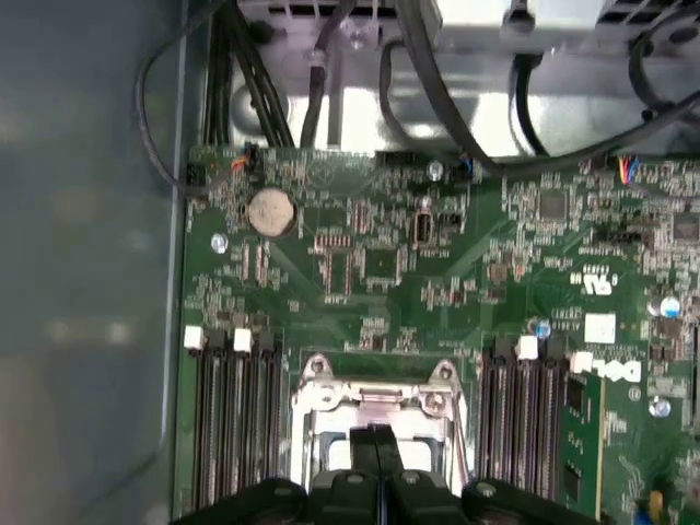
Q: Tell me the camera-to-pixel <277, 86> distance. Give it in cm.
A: 21.3
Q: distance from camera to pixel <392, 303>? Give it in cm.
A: 19.1
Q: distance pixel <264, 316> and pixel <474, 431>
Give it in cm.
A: 10.4
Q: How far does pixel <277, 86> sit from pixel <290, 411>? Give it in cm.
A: 15.4
